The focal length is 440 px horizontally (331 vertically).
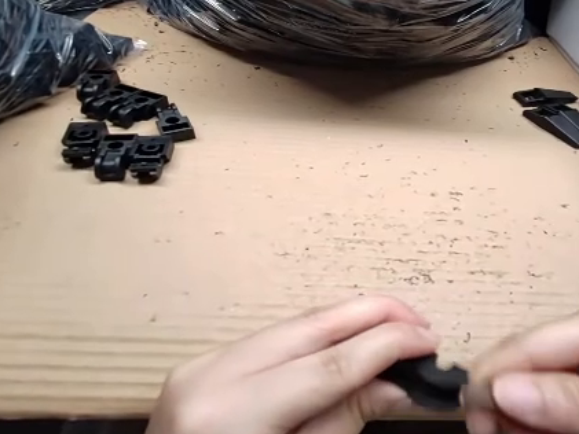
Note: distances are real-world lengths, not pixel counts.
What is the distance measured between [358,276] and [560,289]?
103mm

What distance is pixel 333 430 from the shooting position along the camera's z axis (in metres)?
0.155

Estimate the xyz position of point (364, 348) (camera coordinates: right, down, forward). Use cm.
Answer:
(2.4, 5.1, 14.8)

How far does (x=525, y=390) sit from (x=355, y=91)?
0.276 metres

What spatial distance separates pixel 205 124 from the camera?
11.90 inches

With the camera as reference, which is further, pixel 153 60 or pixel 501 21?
pixel 153 60

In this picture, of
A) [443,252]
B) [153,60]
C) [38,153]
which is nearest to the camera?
[443,252]

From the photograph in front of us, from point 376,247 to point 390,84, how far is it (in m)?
0.196

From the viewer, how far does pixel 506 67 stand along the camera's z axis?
14.12 inches

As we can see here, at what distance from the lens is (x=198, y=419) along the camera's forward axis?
14.0 centimetres

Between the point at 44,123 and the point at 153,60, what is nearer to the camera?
the point at 44,123

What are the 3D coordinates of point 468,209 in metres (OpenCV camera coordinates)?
(0.105, -0.004, 0.252)

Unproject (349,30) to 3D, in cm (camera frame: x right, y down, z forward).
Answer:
(3.5, -15.5, 25.0)

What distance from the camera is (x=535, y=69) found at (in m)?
0.357

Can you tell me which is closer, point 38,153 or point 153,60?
point 38,153

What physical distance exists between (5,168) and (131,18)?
0.238 m

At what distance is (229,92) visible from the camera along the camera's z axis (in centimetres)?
32.5

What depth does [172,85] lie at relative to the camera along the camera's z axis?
1.086 feet

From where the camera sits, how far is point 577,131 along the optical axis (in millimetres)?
287

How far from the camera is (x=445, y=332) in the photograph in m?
0.210

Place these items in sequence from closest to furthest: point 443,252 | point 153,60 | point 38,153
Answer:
point 443,252 → point 38,153 → point 153,60

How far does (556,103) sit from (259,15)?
0.252m

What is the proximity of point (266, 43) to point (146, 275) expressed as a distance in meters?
0.226
